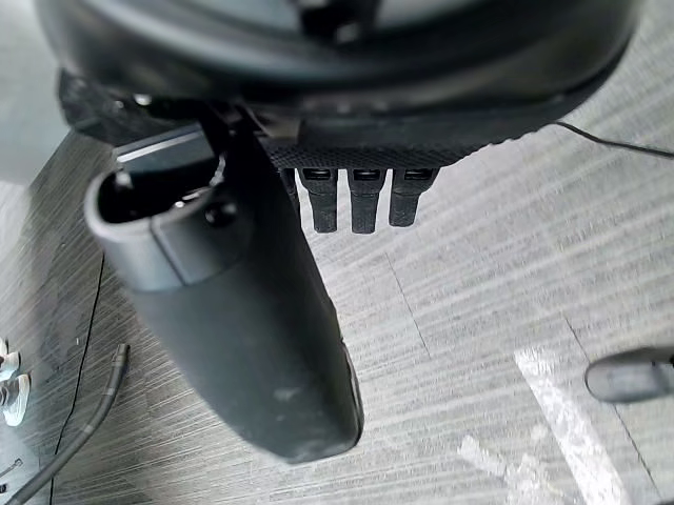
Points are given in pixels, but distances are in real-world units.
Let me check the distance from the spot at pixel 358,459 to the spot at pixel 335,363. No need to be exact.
74 centimetres
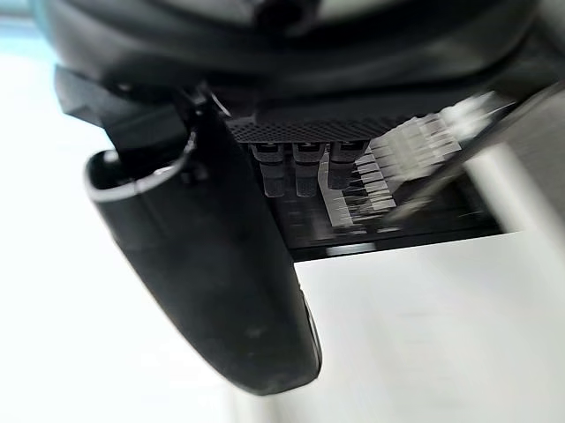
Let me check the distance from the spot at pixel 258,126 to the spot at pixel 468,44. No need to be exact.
5 centimetres
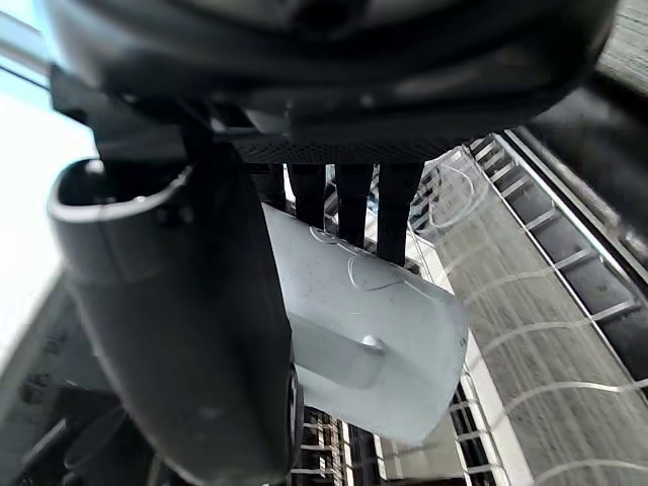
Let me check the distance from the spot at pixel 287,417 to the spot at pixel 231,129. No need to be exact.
7 centimetres
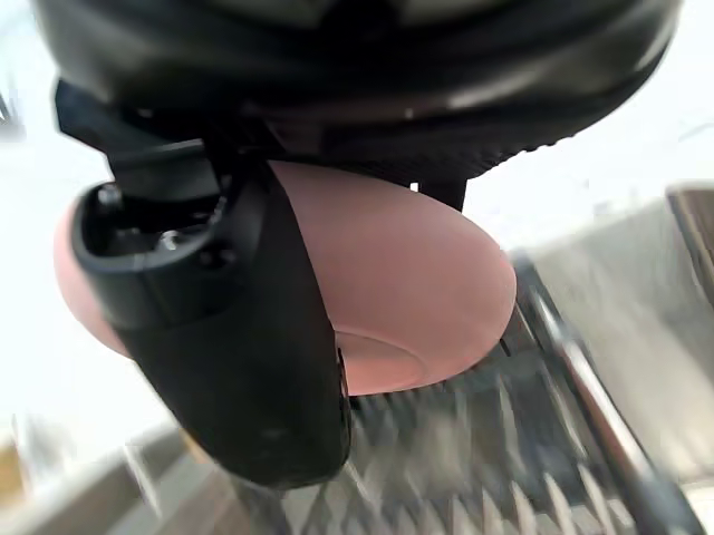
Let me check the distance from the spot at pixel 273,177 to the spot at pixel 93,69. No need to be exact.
3 centimetres
